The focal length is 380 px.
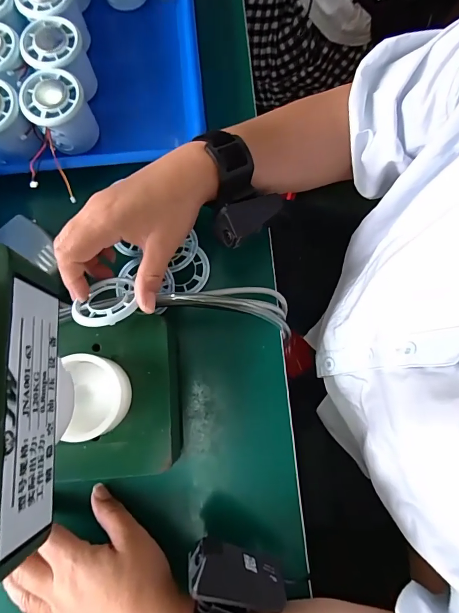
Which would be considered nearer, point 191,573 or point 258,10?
point 191,573

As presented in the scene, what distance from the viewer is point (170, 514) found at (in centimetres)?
34.7

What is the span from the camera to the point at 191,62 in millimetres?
520

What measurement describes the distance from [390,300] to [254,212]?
0.130 m

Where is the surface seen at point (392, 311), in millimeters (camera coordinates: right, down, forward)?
(123, 4, 285)

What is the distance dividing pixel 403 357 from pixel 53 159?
35.2 cm

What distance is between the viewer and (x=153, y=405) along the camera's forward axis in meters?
0.297

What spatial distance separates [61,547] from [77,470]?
0.175ft

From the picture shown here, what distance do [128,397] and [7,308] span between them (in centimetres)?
18.9

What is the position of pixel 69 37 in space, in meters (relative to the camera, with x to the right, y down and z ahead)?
(-0.150, -0.251, 0.352)

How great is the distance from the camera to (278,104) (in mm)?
786

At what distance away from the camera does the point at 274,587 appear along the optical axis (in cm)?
26.6

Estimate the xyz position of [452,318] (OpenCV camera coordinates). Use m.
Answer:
(0.145, 0.008, 0.243)

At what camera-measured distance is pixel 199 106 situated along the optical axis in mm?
578

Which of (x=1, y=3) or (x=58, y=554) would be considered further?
(x=1, y=3)

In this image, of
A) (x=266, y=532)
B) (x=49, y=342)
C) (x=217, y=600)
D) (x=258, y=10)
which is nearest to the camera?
(x=49, y=342)

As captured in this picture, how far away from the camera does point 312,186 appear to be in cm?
38.8

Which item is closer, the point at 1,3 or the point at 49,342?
the point at 49,342

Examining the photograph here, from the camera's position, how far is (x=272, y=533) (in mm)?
333

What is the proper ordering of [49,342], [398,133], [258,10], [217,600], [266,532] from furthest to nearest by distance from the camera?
[258,10] → [266,532] → [398,133] → [217,600] → [49,342]

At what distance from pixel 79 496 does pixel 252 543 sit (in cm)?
15.9

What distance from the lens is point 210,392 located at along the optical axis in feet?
1.115

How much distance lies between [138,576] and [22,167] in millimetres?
362
